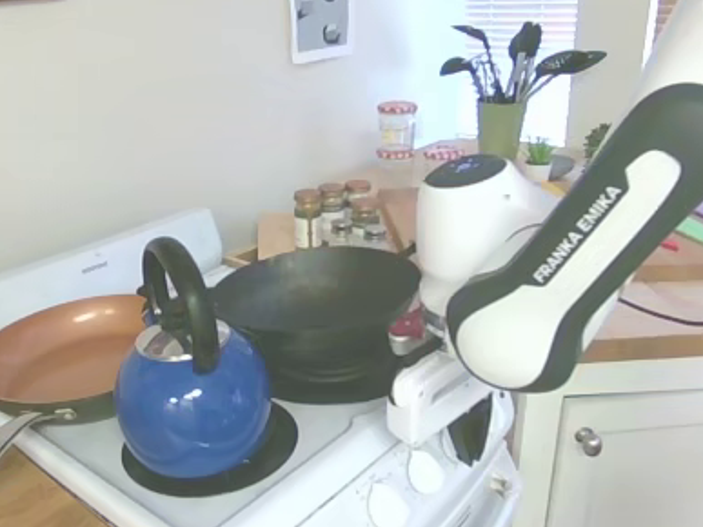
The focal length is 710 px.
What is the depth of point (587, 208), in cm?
43.5
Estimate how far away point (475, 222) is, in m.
0.58
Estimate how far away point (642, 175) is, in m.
0.41
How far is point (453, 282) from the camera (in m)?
0.61
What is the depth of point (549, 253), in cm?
46.0
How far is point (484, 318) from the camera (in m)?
0.50
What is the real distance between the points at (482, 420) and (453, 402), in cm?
8.0
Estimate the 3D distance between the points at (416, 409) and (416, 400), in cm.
1.0
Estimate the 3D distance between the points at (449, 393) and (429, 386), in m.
0.04
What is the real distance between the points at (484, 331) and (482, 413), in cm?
26.2
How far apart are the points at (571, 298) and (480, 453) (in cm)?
35.0
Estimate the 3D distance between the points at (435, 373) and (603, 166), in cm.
27.9
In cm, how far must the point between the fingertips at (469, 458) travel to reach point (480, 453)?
1.8
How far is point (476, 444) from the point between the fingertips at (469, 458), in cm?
3.3
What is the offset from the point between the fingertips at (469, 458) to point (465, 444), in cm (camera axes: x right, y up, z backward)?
-1.4, 2.4, 3.2
